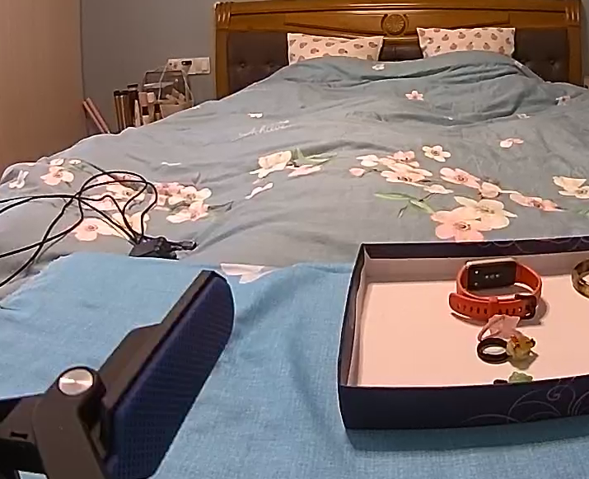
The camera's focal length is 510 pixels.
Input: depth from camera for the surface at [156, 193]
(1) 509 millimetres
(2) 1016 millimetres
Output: (2) 1016 millimetres
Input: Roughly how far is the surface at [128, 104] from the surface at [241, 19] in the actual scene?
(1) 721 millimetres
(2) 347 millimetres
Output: (1) 721 millimetres
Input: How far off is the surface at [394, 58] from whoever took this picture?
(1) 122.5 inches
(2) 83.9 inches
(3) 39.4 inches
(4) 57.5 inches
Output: (2) 83.9 inches
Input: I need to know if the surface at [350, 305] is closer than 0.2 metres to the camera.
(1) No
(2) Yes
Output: (1) No
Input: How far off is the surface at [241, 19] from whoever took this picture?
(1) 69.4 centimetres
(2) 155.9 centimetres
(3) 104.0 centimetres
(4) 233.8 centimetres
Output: (4) 233.8 centimetres
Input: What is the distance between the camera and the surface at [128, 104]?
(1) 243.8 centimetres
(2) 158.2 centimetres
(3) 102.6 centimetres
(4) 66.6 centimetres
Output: (1) 243.8 centimetres
